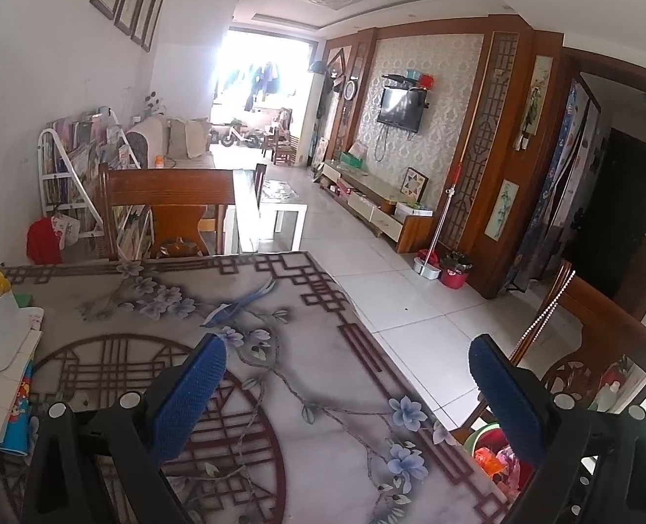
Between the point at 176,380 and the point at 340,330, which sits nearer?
the point at 176,380

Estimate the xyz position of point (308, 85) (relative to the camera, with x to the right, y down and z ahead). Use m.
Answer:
(-0.293, -2.903, 4.373)

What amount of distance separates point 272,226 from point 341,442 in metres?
2.371

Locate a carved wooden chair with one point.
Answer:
[608,341]

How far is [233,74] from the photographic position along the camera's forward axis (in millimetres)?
4280

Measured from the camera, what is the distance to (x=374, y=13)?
2610mm

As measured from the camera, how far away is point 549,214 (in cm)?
206.7

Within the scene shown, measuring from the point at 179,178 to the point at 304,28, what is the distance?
4.644 meters

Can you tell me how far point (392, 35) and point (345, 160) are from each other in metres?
1.813

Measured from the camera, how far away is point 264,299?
591 millimetres

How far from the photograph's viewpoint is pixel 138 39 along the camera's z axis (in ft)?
5.039

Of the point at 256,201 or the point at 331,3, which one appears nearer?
the point at 256,201

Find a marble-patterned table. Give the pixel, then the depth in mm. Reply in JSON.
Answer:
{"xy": [299, 365], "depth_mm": 461}

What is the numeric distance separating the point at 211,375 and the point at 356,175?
349.1 cm

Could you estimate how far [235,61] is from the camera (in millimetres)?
4156

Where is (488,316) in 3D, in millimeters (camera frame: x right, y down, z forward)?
(1230, 420, 1999)

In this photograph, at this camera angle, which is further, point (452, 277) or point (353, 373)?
point (452, 277)

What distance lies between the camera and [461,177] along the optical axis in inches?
91.13

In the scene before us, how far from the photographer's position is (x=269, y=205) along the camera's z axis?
2014 millimetres

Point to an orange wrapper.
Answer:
(488, 456)
